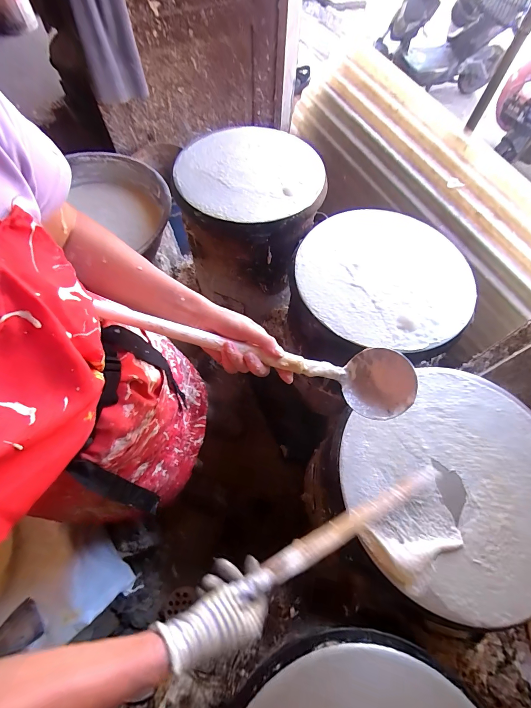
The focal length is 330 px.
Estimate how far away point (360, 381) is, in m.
0.388
